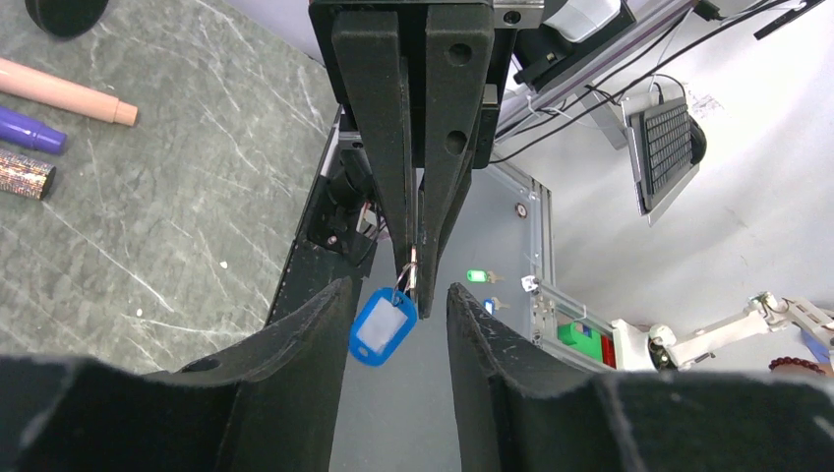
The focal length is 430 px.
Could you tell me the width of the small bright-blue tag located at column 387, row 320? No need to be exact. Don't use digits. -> two centimetres
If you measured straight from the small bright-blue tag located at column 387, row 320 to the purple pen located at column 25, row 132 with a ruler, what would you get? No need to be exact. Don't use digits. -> forty-nine centimetres
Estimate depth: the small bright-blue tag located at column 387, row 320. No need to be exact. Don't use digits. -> eighteen centimetres
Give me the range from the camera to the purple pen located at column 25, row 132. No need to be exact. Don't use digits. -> forty-three centimetres
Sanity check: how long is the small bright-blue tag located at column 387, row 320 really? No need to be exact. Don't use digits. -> three centimetres
